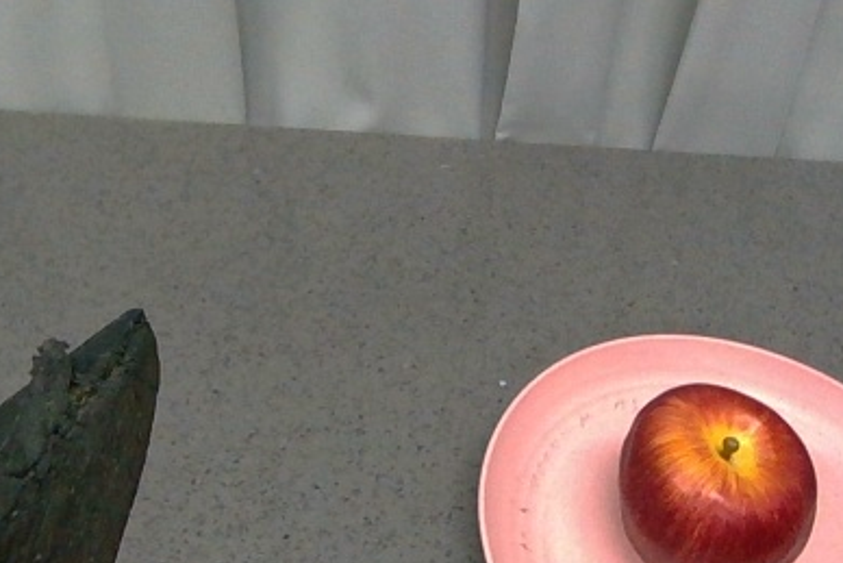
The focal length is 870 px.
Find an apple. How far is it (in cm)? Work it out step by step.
Location: (715, 485)
Endpoints: (620, 491), (818, 491)
Size in pixels = 818 - 620 = 198 px
Actual size ~ 7.8 cm
Distance from the camera = focal length * actual size / size in pixels = 870 * 7.8 / 198 = 34.3 cm
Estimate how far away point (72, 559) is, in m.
0.08
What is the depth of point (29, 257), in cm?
54.7
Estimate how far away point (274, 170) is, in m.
0.64
